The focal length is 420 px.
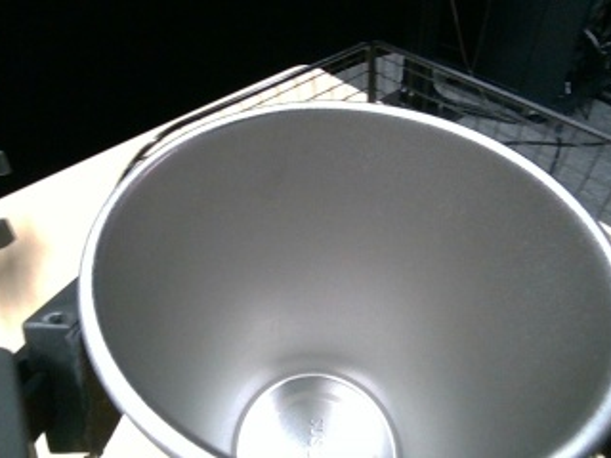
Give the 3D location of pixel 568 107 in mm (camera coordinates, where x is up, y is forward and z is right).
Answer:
(434, 1513, 936)

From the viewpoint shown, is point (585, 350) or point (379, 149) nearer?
point (585, 350)

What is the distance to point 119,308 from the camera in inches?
2.43

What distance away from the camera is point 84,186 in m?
0.466

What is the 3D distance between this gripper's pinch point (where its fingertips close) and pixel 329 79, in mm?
502

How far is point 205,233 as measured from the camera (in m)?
0.085

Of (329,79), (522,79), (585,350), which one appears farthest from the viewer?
(522,79)

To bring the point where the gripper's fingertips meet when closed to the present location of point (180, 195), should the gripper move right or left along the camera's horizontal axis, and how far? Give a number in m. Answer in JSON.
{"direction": "left", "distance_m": 0.027}

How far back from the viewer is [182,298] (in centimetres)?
8.2

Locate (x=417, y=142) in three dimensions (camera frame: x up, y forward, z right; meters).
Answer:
(0.017, 0.082, 0.022)

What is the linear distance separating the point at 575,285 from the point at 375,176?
0.137ft

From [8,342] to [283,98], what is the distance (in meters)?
0.403

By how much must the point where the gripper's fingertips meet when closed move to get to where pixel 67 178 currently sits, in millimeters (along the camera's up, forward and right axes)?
(67, 366, -286)

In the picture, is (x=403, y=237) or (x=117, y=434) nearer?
(x=403, y=237)

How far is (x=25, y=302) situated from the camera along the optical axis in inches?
14.19

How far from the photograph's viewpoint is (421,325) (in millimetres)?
99

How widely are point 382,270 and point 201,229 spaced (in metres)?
0.045

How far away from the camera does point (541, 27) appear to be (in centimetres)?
129.0

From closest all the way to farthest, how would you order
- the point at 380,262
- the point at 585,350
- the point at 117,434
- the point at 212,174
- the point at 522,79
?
the point at 585,350
the point at 212,174
the point at 380,262
the point at 117,434
the point at 522,79

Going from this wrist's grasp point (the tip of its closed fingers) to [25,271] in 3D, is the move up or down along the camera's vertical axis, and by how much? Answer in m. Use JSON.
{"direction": "down", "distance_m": 0.035}

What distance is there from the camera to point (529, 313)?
0.235 feet

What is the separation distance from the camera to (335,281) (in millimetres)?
110

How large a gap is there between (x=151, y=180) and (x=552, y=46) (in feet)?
5.136

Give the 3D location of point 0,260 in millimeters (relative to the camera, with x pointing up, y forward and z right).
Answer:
(-31, 399, -304)

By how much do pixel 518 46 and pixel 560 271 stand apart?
1563mm

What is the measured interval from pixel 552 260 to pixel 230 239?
0.061 metres

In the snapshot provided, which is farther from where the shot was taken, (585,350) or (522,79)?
(522,79)
